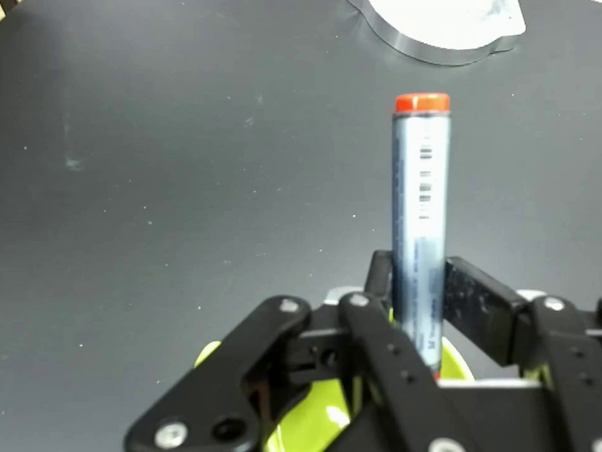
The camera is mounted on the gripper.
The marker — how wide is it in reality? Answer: about 1.7 centimetres
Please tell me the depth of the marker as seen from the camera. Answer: about 14.4 centimetres
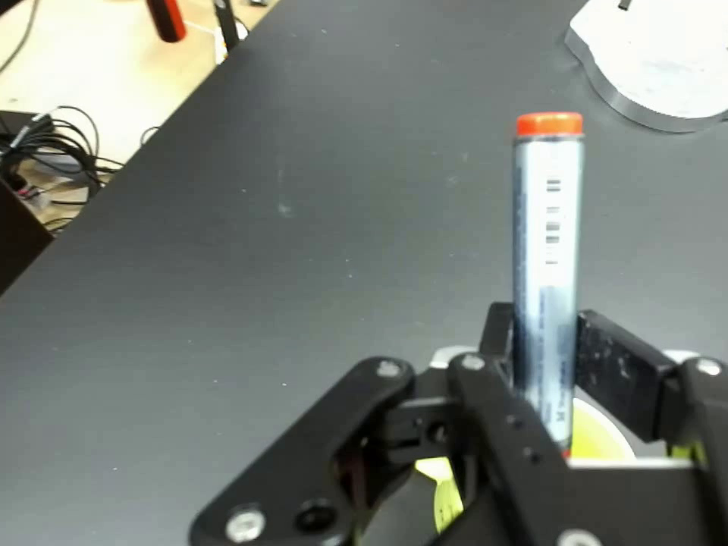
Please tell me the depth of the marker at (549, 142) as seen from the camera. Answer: about 14.2 centimetres
